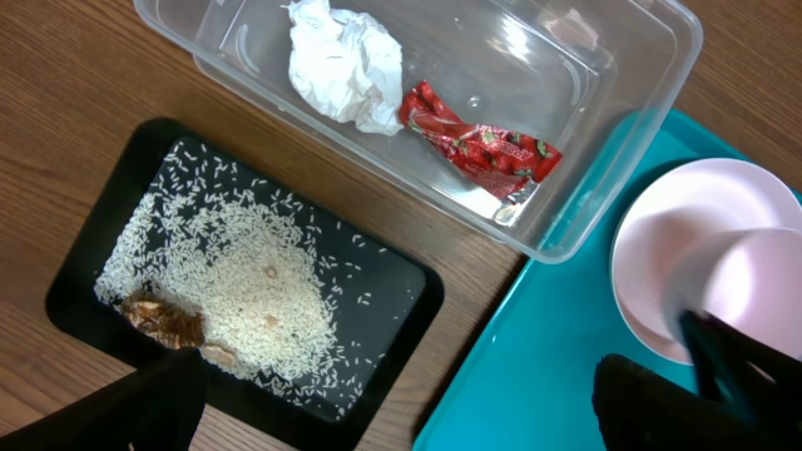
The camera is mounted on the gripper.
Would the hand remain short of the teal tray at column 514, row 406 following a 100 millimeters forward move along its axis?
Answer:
Yes
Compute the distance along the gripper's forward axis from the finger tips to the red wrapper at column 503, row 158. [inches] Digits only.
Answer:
9.0
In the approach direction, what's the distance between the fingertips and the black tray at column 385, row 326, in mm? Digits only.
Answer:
218
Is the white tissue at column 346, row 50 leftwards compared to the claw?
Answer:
Yes
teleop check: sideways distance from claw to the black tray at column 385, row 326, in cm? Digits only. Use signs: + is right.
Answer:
-1.6
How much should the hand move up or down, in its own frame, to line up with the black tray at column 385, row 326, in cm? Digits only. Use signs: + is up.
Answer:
-16.9
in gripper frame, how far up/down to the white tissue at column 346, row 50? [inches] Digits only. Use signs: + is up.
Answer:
2.2
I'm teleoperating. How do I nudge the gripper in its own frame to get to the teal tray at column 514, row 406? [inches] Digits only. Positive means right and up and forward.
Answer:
4.1, -9.7, 7.7
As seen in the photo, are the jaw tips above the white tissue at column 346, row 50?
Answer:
No
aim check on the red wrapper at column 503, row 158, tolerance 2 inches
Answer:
No
